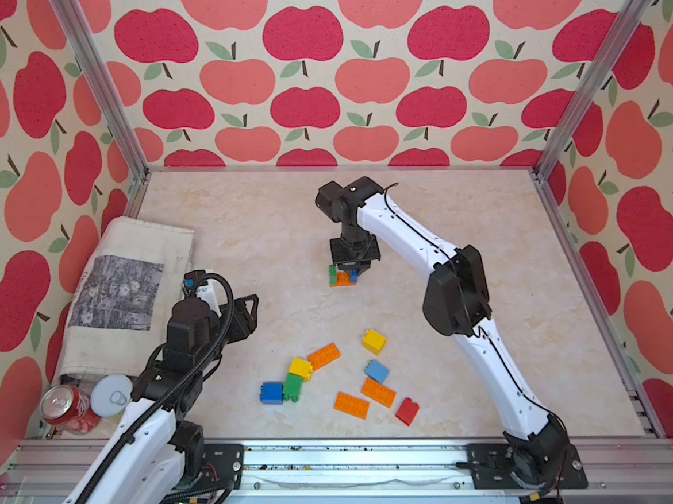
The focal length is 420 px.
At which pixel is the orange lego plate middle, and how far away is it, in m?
(372, 389), 0.834 m
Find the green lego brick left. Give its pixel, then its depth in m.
(292, 383), 0.832 m
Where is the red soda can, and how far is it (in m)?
(77, 407), 0.730 m
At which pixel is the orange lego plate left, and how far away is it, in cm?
(327, 356), 88.0 cm
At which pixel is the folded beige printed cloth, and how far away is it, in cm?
(129, 282), 92.7 cm
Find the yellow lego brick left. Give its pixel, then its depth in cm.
(303, 368), 84.4 cm
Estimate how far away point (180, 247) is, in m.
1.008
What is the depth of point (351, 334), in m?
0.917
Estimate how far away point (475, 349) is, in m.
0.655
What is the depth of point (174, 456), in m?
0.626
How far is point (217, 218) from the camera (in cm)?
113.1
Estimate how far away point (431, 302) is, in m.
0.654
